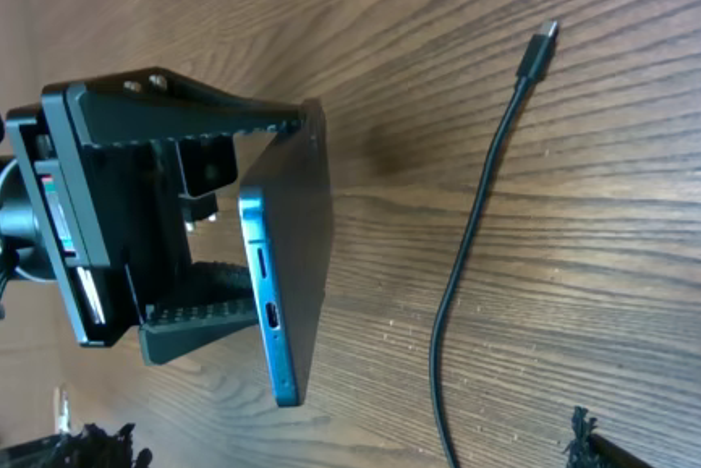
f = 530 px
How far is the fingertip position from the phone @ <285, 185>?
About 9.4 cm from the phone @ <285, 185>.

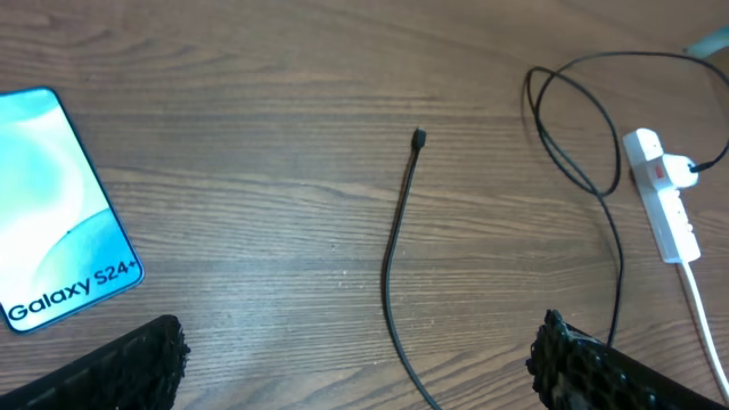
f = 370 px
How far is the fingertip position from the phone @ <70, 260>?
About 24.2 cm from the phone @ <70, 260>.

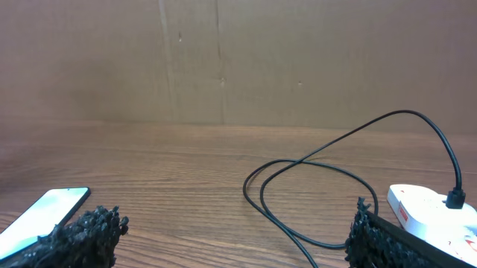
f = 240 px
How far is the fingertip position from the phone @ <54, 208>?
About 40.6 cm from the phone @ <54, 208>.

